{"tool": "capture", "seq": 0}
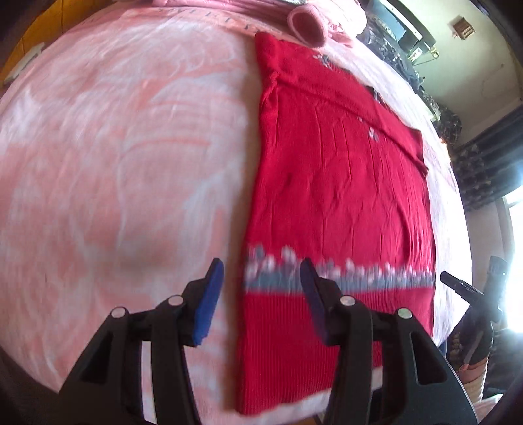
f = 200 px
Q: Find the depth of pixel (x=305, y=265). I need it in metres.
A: about 0.110 meters
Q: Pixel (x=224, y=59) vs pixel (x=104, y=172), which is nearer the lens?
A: pixel (x=104, y=172)
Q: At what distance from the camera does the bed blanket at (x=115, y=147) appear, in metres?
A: about 0.125 meters
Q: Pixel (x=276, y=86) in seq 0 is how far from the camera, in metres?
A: about 0.219 meters
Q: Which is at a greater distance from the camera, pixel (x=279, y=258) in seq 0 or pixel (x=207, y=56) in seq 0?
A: pixel (x=207, y=56) in seq 0
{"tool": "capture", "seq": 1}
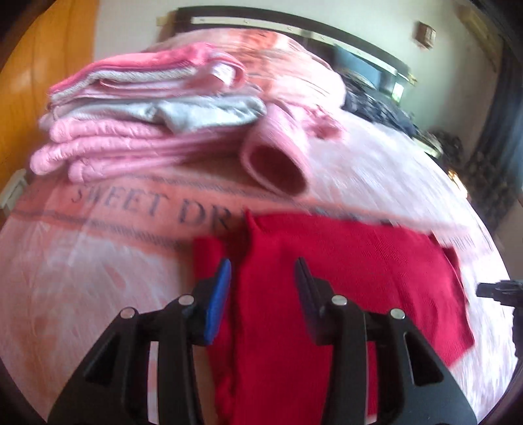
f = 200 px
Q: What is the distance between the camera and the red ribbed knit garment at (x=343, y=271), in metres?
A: about 0.220 meters
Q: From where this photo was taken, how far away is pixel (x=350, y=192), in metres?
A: about 0.365 meters
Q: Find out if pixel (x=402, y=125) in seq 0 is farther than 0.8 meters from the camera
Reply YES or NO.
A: NO
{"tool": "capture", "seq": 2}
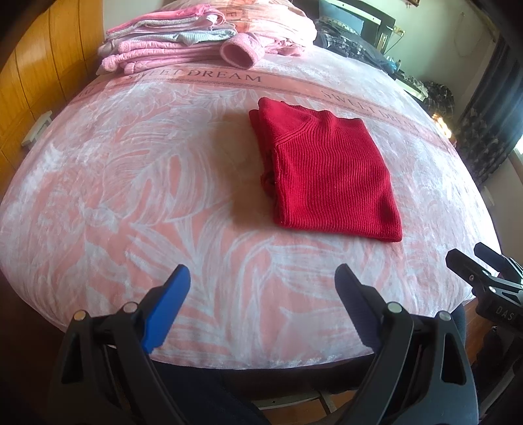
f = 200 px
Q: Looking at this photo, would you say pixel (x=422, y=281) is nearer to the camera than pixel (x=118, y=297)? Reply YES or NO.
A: NO
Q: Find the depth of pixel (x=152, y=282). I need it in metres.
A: about 0.117 meters
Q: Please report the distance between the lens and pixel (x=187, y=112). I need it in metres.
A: about 0.210 meters
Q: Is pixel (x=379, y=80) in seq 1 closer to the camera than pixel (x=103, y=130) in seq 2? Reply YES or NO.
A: NO
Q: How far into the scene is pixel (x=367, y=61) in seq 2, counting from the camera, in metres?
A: about 0.613 meters
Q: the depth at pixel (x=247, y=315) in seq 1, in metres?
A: about 0.174 meters
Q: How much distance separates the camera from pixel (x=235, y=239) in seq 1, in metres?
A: about 0.233 meters
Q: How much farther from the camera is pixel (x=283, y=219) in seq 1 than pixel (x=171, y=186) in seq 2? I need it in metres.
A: 0.106 meters
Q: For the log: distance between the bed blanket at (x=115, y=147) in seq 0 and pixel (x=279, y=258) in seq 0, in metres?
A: about 0.163 meters
